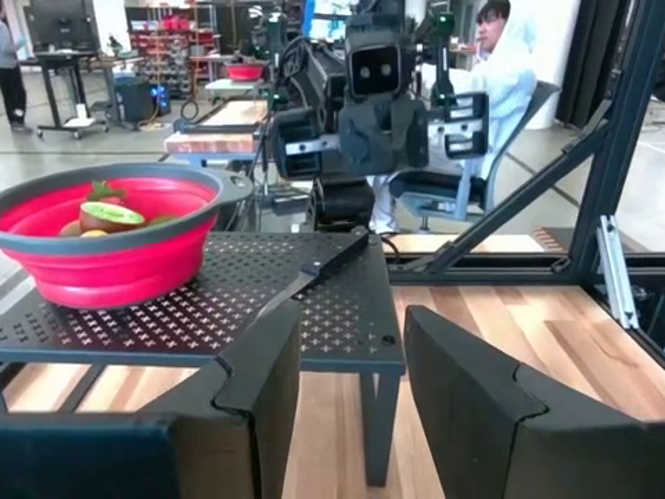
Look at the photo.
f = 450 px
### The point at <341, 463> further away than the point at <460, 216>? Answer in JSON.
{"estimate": false}

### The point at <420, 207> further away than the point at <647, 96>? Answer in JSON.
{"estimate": true}

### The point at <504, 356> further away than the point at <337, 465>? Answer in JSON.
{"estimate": false}

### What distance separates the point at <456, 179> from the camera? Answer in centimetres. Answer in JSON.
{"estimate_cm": 205.3}

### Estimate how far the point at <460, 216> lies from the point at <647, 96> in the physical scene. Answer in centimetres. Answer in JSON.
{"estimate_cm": 155.2}

